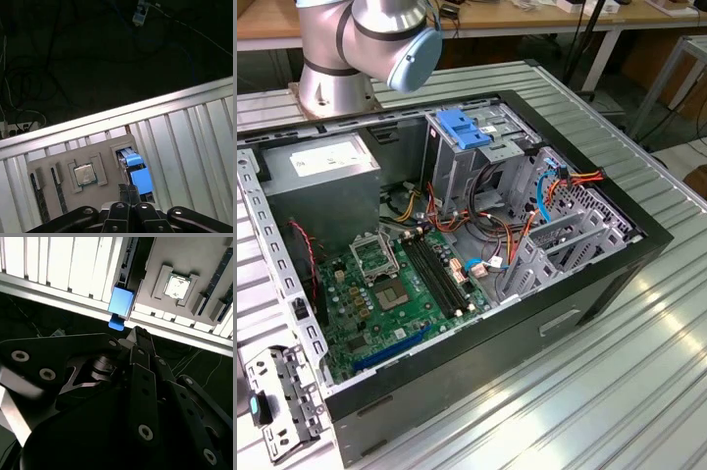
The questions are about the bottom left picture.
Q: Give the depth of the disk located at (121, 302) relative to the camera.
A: Along the camera's viewing axis, the disk located at (121, 302) is 191 millimetres out.
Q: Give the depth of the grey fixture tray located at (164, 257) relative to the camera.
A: Along the camera's viewing axis, the grey fixture tray located at (164, 257) is 296 millimetres out.
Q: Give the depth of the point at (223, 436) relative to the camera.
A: Along the camera's viewing axis, the point at (223, 436) is 94 millimetres out.
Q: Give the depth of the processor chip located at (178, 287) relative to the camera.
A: Along the camera's viewing axis, the processor chip located at (178, 287) is 307 millimetres out.
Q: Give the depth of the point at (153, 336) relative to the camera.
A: Along the camera's viewing axis, the point at (153, 336) is 1295 millimetres out.
